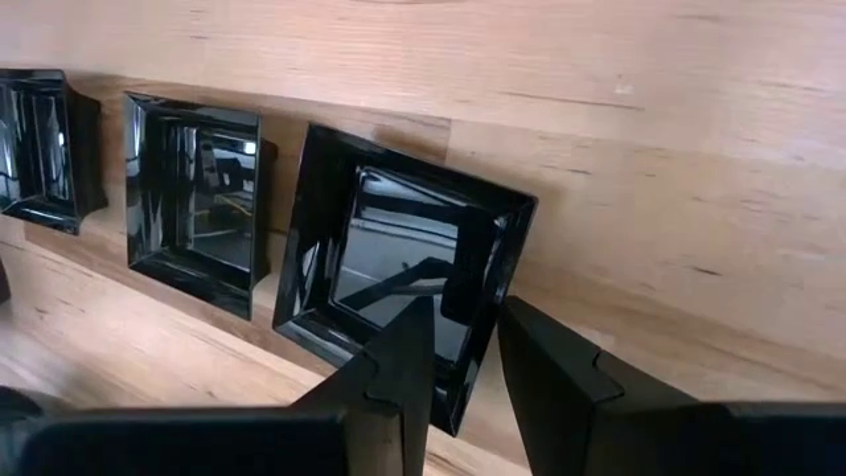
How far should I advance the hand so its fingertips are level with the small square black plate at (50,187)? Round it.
That'd be 9 centimetres.
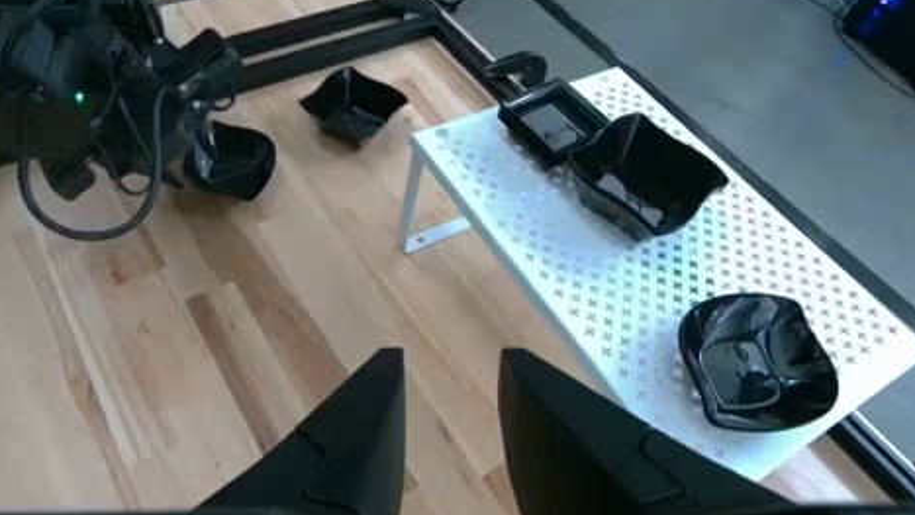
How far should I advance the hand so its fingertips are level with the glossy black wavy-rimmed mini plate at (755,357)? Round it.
That'd be 24 centimetres.
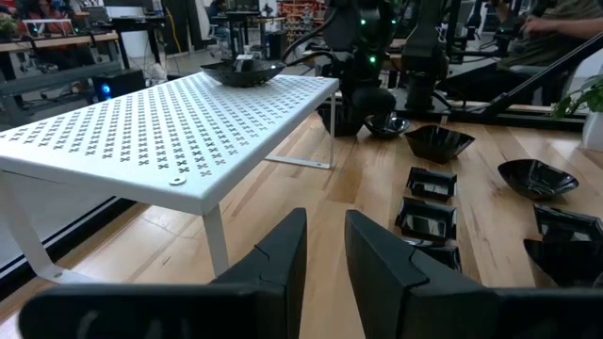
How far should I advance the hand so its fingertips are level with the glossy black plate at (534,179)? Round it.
That'd be 29 centimetres.
